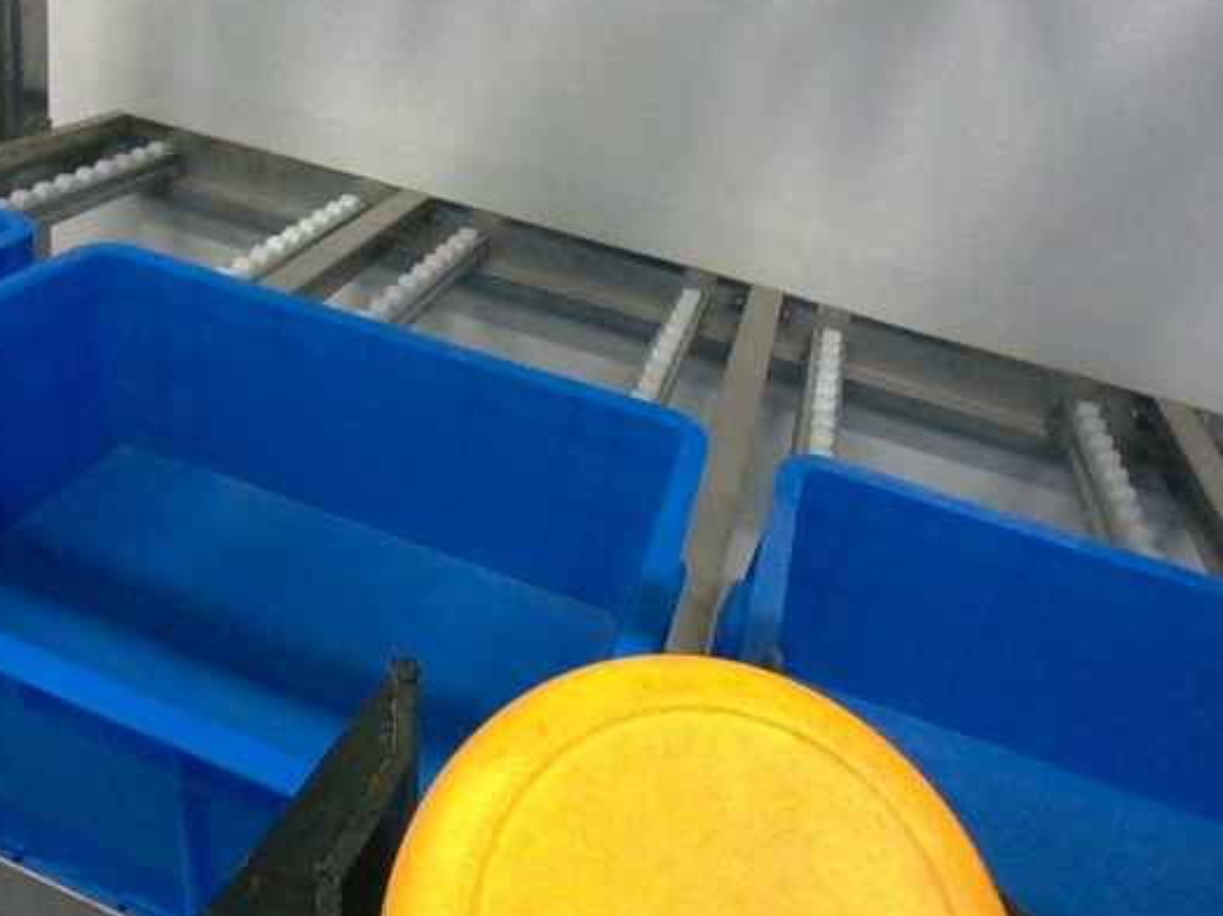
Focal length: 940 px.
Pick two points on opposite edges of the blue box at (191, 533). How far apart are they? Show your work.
True span ≈ 35.2 cm
Edge pixels: (84, 888), (265, 289)
Span in pixels = sqrt((265 - 84)^2 + (888 - 289)^2) = 626 px
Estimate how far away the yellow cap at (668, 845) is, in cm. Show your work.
True span ≈ 3.9 cm
Edge pixels: (404, 845), (971, 845)
Span in pixels = 971 - 404 = 567 px
Depth = focal length * true span / span in pixels = 940 * 3.9 / 567 = 6.5 cm
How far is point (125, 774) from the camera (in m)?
0.35
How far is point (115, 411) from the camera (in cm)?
67.9
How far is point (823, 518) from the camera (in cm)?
54.1
